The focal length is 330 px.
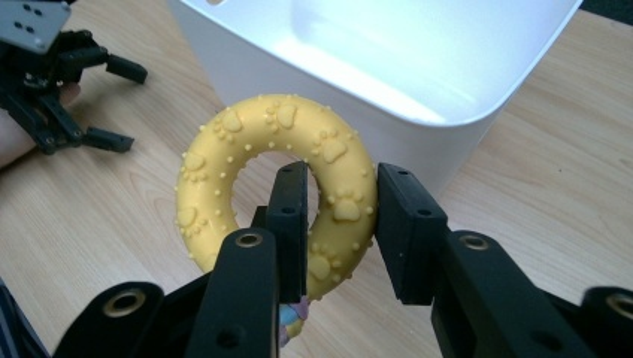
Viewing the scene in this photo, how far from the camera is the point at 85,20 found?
454mm

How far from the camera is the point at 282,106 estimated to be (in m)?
0.097

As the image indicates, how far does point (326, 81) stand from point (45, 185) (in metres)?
0.341

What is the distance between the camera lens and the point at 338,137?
0.096 metres

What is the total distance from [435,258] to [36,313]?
1.131 feet

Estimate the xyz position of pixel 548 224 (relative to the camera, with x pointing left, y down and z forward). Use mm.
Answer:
(-189, 37, 262)

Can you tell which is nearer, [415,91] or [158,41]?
[415,91]

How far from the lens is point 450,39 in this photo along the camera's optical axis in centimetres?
29.7

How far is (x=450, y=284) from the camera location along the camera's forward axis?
71 mm

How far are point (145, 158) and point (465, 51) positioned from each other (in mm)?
328

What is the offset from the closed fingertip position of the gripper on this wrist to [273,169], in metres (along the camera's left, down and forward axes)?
(0.049, -0.016, 0.199)

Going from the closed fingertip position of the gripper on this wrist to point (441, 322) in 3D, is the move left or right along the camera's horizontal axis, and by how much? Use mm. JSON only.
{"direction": "right", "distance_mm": 20}

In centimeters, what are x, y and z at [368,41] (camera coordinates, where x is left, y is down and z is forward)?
(-5.7, -15.0, 35.2)

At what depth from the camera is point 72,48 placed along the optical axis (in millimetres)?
333

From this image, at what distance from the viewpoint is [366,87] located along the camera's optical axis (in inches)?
13.52

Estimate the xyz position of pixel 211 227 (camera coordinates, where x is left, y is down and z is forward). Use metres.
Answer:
(0.031, 0.015, 0.097)

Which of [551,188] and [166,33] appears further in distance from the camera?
[166,33]

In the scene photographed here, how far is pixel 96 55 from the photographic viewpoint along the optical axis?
34.0 centimetres

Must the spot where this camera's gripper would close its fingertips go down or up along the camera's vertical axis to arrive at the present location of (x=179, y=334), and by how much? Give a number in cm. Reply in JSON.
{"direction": "down", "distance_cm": 2.3}

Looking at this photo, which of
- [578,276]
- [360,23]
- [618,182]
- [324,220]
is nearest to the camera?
[324,220]

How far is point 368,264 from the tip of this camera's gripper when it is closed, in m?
0.167

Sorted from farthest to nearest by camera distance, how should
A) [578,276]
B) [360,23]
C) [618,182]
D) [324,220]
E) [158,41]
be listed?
[158,41], [360,23], [618,182], [578,276], [324,220]

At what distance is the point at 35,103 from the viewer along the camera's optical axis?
295 millimetres

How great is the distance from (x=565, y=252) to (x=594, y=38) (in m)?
0.252

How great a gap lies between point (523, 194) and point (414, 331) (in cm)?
14.9

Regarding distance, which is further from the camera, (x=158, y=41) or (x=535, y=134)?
(x=158, y=41)

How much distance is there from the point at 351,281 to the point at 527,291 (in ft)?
0.694
